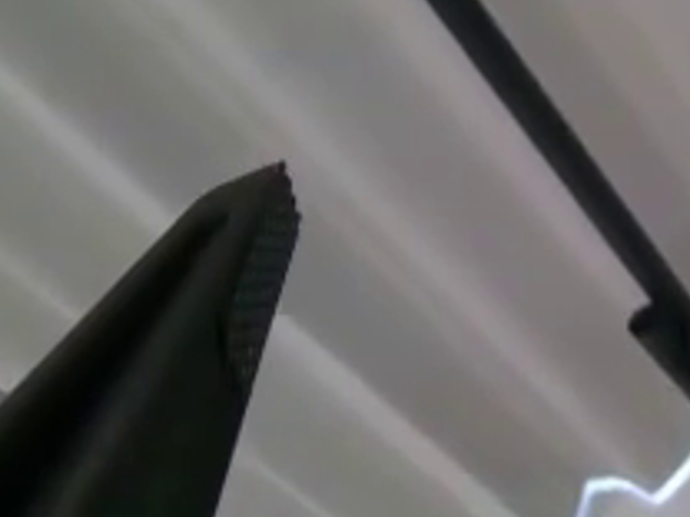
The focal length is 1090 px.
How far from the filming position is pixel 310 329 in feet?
4.633

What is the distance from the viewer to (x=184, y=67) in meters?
1.224

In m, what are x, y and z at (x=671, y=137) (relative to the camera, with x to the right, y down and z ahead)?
(0.380, -0.141, 1.214)

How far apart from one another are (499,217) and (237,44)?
362 millimetres

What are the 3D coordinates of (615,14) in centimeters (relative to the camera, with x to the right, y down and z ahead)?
(29.0, -26.4, 112.9)

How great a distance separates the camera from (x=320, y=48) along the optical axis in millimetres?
1193

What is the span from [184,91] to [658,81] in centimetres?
51.9

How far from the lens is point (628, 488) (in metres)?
1.572

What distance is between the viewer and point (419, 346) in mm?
1441

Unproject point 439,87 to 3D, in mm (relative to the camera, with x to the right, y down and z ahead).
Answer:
(108, -190, 1210)

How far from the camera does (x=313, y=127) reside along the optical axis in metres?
1.254

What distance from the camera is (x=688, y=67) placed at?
1152mm

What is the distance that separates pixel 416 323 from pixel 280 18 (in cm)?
44.7

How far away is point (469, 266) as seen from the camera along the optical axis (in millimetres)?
1354

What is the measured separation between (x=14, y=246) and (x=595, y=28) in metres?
0.698

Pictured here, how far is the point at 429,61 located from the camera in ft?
3.891
